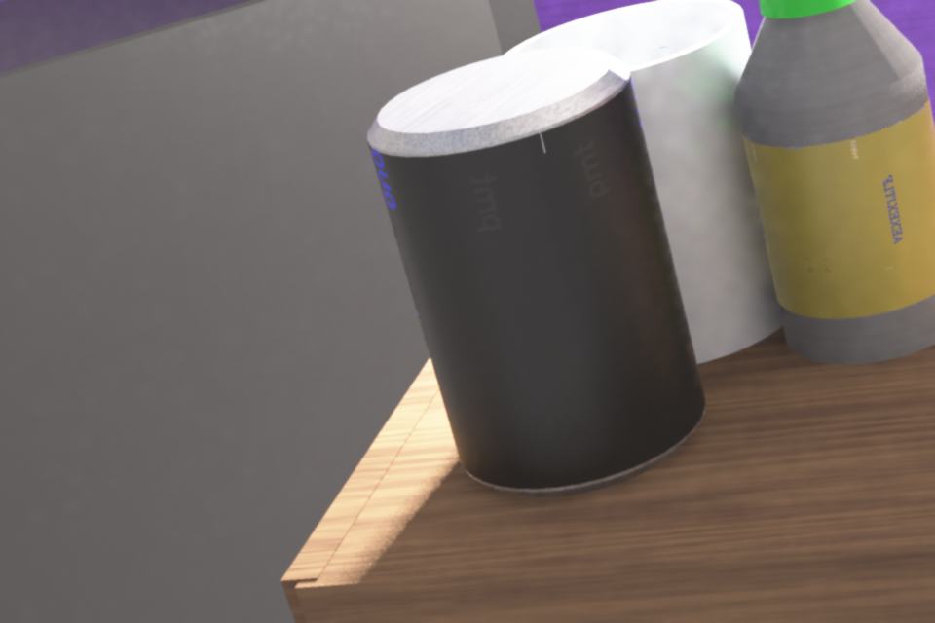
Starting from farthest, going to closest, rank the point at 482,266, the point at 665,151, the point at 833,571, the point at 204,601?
the point at 204,601 → the point at 665,151 → the point at 482,266 → the point at 833,571

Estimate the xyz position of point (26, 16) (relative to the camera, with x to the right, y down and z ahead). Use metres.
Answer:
(-0.521, -0.350, 2.220)

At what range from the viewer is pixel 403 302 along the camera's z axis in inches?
81.88

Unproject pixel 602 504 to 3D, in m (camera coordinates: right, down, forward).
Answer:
(0.037, 0.053, 0.514)

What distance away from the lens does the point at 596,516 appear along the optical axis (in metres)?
0.508

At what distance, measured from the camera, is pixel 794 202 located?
54.0cm

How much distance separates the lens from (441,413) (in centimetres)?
59.6

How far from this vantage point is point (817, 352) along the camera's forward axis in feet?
1.836

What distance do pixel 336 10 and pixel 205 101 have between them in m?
0.168

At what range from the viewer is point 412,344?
209.8 centimetres

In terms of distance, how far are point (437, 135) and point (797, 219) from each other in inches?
4.65

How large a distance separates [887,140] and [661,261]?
0.243ft

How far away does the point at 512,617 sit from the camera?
498 millimetres

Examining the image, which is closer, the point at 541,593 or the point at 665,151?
the point at 541,593

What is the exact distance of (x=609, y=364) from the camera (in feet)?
1.662

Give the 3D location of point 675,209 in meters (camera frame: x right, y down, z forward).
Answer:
(0.062, -0.031, 0.563)

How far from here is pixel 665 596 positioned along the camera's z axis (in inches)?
18.96

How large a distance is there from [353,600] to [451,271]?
0.308 ft

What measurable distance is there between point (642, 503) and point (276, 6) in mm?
1508

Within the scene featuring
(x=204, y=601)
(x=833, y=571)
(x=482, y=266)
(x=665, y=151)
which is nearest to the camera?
(x=833, y=571)

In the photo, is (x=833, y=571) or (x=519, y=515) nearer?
(x=833, y=571)

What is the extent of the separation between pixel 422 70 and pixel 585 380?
1518 millimetres

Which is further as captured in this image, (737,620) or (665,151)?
(665,151)
